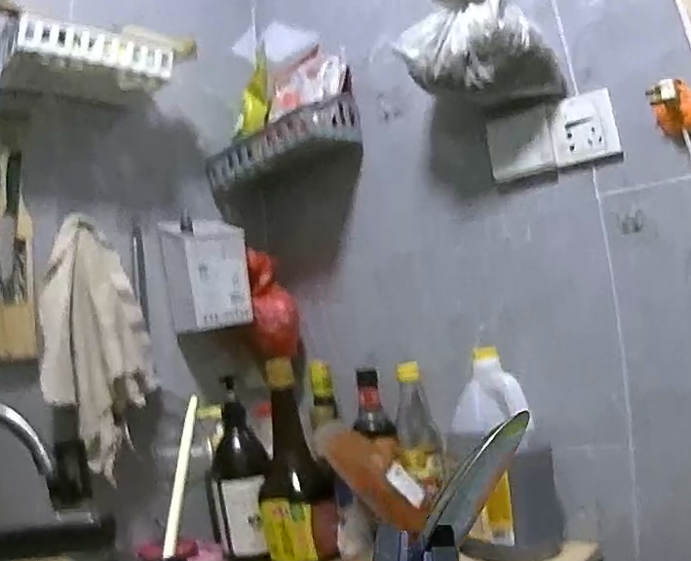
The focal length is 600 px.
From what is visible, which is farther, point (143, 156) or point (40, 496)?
point (143, 156)

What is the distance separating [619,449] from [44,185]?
0.83 meters

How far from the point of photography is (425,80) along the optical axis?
0.73 m

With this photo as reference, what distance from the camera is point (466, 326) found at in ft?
2.54

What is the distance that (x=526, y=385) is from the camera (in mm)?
710

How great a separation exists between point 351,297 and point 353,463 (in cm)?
32.6

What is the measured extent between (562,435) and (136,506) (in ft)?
1.92

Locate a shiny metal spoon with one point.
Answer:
[478,482]

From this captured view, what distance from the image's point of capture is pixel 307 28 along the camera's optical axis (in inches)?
40.45

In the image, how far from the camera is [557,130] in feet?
2.28

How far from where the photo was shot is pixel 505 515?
1.983 feet

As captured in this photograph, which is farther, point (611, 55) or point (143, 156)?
point (143, 156)

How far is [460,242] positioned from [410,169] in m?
0.14

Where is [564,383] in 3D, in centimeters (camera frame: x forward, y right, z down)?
(67.7, 26.2, 11.9)

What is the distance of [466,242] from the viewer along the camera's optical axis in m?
0.78

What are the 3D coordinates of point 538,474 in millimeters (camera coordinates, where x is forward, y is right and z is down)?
(617, 215, 213)

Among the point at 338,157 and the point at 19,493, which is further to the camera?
the point at 338,157

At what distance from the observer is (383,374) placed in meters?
0.86
